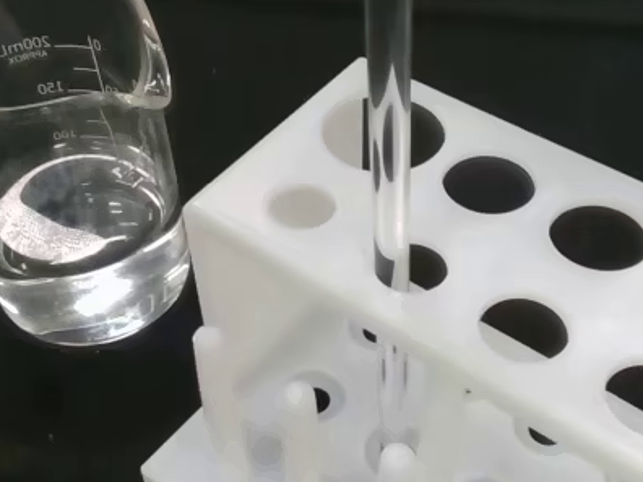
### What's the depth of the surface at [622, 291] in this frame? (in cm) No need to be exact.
Somewhere near 21 centimetres.

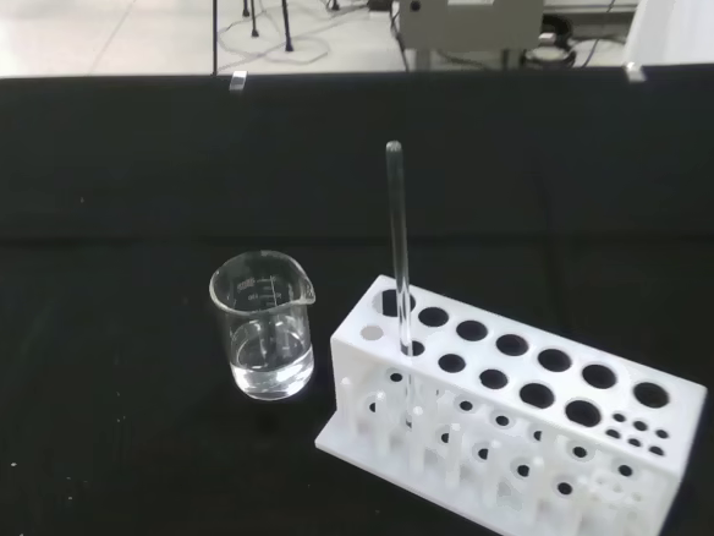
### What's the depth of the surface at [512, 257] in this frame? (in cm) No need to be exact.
Somewhere near 69 centimetres.

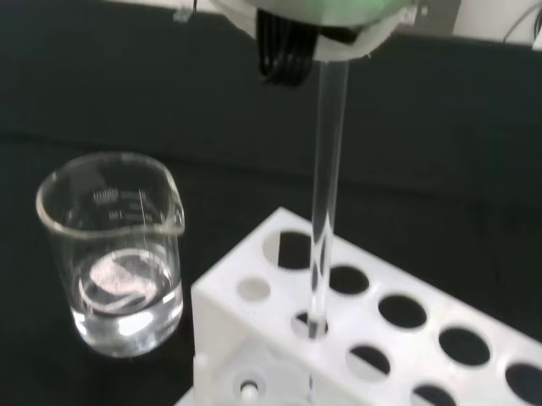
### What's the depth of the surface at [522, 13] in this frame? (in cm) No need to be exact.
Somewhere near 228 centimetres.

